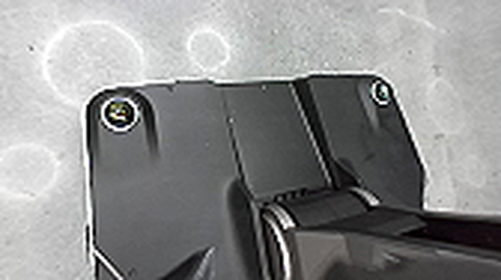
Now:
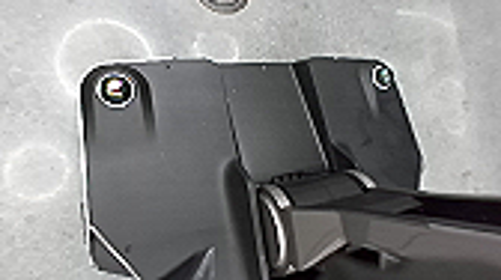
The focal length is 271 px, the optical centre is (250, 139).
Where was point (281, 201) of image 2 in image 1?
[284, 220]
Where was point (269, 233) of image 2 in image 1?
[274, 255]
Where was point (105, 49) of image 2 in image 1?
[109, 70]
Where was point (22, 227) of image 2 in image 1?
[26, 250]
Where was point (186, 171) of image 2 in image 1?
[189, 192]
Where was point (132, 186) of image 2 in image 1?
[136, 208]
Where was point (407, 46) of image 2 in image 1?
[405, 59]
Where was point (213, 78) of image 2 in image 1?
[215, 99]
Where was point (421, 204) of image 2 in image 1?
[426, 224]
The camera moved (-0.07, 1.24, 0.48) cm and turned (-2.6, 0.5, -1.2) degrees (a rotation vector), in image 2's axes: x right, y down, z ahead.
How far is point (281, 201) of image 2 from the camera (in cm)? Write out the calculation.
Same point in image 1: (284, 220)
Lens distortion: small
Corrected for the turn = (284, 220) rotated by (2.6, -0.5, 1.2) degrees = (280, 207)
Shift in y = 207 - 201 = 6 px, too small to triangulate
Estimated depth ~ 36.6 cm
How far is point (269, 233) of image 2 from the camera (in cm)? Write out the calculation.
Same point in image 1: (274, 255)
Lens distortion: small
Corrected for the turn = (274, 255) rotated by (2.6, -0.5, 1.2) degrees = (269, 241)
Shift in y = 241 - 233 = 8 px, too small to triangulate
Estimated depth ~ 37.3 cm
